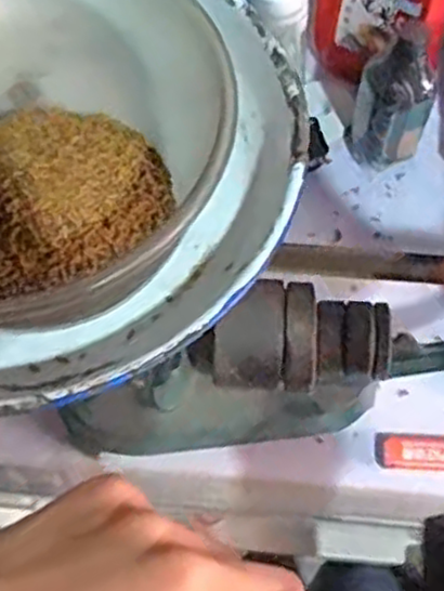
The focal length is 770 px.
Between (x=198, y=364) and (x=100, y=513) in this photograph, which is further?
(x=198, y=364)

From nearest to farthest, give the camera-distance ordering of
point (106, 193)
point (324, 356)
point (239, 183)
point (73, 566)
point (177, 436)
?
1. point (73, 566)
2. point (106, 193)
3. point (239, 183)
4. point (324, 356)
5. point (177, 436)

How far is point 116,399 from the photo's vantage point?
1.666 feet

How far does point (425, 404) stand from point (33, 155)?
0.35m

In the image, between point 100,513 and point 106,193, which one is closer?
point 100,513

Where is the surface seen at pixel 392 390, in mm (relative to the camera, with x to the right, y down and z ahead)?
(125, 69, 558)

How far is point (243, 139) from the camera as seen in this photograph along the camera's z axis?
1.271ft

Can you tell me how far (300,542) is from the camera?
85.8 cm

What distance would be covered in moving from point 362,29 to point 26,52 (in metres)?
0.30

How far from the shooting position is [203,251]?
36.0 cm

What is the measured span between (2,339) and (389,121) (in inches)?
14.18

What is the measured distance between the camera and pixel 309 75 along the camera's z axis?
2.209 ft

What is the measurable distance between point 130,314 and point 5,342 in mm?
55

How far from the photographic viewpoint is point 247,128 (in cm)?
38.7

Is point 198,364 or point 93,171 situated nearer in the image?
point 93,171

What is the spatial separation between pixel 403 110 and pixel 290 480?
0.28m

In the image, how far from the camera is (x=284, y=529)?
85.1cm

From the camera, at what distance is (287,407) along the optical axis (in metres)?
0.51

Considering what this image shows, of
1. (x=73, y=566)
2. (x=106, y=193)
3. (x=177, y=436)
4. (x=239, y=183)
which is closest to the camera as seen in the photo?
(x=73, y=566)

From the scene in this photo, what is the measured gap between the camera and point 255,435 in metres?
0.52

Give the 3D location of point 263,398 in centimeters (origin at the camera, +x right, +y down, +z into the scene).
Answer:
(2.8, 6.8, 50.5)

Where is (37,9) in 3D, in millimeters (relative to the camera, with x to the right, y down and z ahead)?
(-101, -157, 423)

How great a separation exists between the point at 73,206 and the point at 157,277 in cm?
5.0
